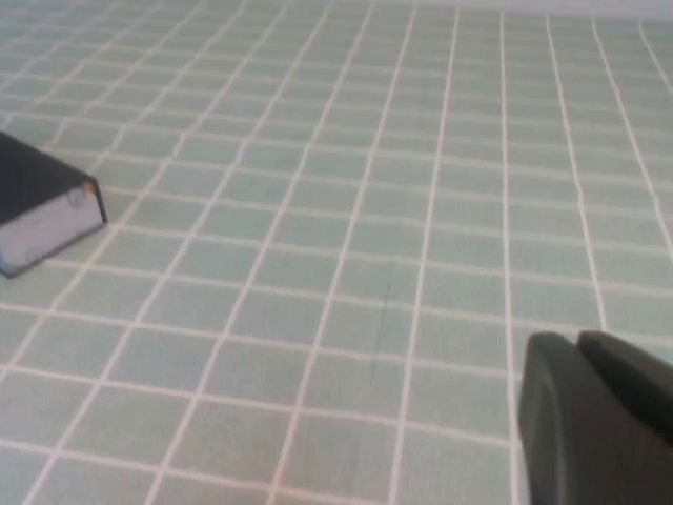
measured depth of the point at (222, 487) (cm)	26.8
the case at (47, 210) / the point at (147, 289) distance (cm)	7.7
range to the point at (444, 60) (cm)	63.9
straight-line distance the point at (487, 306) to the point at (347, 141) (cm)	20.6
